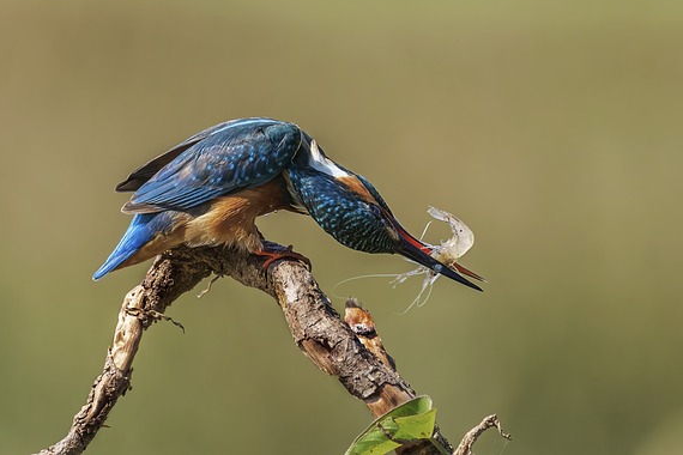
Prompt: what is distance between the spot at column 206, row 259 and the kingfisher at column 254, row 189
Tell me briefly.
Response: About 3.1 cm.

Prompt: Is the kingfisher less than 100 cm out from the lens? Return a boolean.
Response: True

Prompt: What depth would a depth sensor at the camera report for the spot at column 199, row 204? Tell me briefly.
Response: 58.7 cm or so.

Prompt: Checking: how far is the spot at column 199, row 204 from the spot at column 215, row 177? Tell me briefly.
Response: 1.1 cm or so.

Prompt: Compute the depth of the spot at column 175, row 225 in camera coordinates. Answer in a sentence.
Response: The spot at column 175, row 225 sits about 58.1 cm away.

Prompt: From this vantage point, how far off is the spot at column 215, row 177? Tell me briefly.
Response: Close to 58.5 cm.

Prompt: What depth would a depth sensor at the camera report for the spot at column 206, row 259? Answer in a sentence.
Response: It's roughly 59.3 cm from the lens.

